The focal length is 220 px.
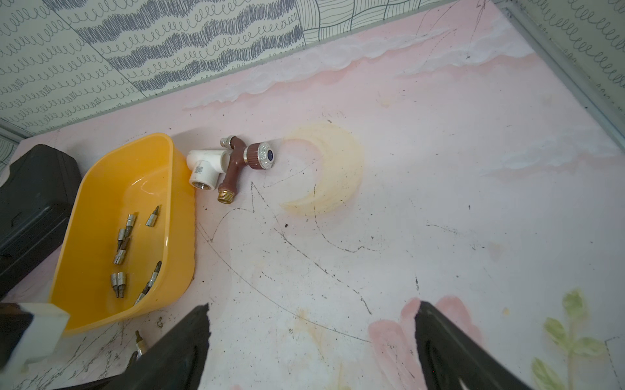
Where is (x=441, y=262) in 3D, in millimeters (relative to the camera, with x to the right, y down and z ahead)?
(145, 74, 238)

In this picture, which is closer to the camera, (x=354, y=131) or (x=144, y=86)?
(x=354, y=131)

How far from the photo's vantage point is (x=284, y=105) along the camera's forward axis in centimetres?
39.5

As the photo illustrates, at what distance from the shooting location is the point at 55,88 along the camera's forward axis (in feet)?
1.645

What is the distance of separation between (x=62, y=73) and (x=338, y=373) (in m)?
0.744

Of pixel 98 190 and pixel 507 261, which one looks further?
pixel 98 190

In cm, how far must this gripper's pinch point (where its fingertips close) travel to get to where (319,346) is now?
17.5

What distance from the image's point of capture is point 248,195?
33.4 centimetres

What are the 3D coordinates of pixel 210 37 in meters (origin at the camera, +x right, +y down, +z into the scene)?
(-0.201, -0.290, 0.445)

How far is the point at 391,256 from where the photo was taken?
0.830 feet

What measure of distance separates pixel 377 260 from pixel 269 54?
459mm

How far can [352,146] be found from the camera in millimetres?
326

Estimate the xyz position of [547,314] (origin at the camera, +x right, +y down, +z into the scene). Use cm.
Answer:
(22.0, 10.7, 20.1)

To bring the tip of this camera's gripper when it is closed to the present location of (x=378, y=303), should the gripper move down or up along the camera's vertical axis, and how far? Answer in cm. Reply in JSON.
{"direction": "down", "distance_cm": 6.4}

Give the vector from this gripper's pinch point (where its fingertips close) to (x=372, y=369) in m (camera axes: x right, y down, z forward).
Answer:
(0.061, 0.115, 0.120)

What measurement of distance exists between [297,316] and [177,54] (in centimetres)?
53.1

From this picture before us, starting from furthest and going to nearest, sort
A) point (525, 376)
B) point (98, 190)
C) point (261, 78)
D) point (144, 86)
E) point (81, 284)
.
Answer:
point (144, 86) > point (261, 78) > point (98, 190) > point (81, 284) > point (525, 376)

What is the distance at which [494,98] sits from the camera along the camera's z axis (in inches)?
11.88

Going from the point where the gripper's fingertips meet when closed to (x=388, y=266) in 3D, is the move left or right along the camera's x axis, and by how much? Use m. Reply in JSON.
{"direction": "right", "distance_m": 0.090}

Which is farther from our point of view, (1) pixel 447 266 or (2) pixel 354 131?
(2) pixel 354 131

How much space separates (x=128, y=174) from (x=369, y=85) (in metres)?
0.440

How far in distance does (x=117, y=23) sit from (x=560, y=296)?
739 mm

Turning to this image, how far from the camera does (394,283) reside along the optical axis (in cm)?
24.1

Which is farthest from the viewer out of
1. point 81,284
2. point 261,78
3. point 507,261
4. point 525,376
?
point 261,78

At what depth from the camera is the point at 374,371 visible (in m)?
0.215

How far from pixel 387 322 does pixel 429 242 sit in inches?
3.73

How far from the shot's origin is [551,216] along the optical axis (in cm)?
23.1
